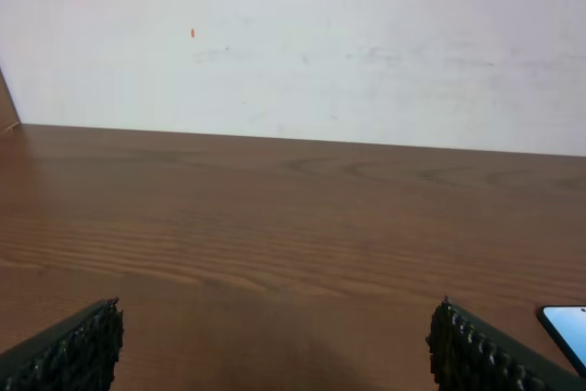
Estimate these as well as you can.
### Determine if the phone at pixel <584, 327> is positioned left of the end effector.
no

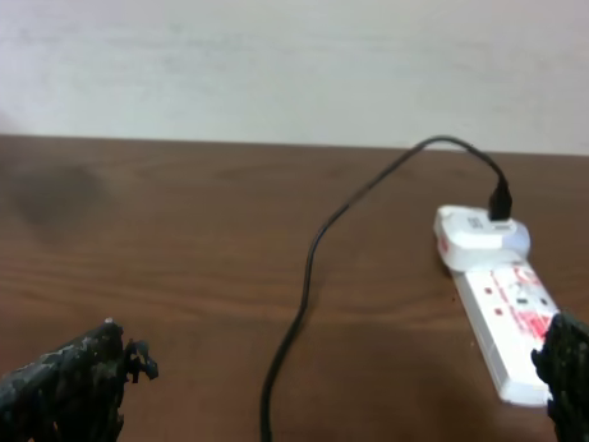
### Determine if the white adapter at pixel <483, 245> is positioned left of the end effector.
no

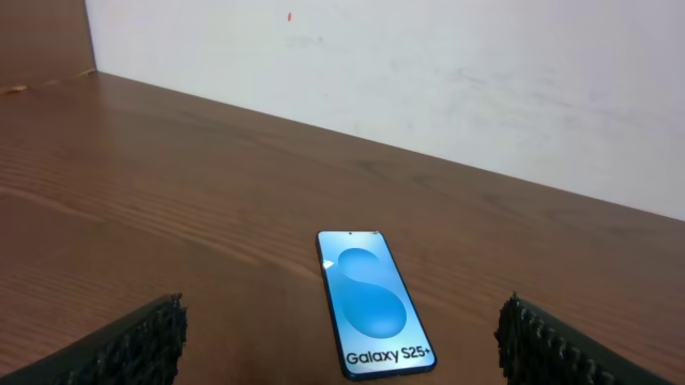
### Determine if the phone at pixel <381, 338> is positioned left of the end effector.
no

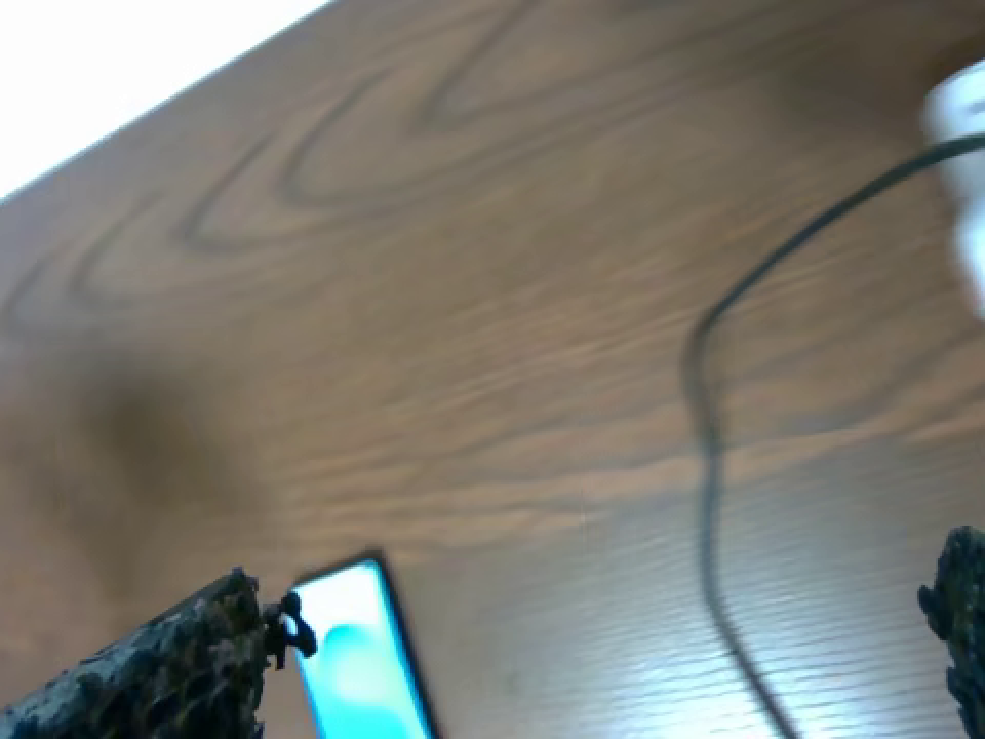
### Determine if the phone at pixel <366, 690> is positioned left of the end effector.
yes

